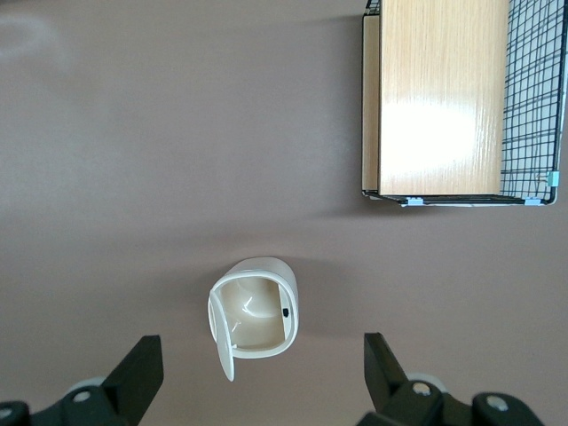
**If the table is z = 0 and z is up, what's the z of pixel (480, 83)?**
155 mm

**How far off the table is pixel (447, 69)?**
155 mm

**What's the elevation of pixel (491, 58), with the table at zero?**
154 mm

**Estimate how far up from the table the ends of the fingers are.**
474 mm

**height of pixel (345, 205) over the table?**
0 mm

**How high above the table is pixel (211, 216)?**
0 mm

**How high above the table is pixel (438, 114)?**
156 mm

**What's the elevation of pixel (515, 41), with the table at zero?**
168 mm

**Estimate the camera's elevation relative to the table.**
622 mm

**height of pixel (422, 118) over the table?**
156 mm

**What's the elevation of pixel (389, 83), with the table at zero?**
156 mm

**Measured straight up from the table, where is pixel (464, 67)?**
155 mm

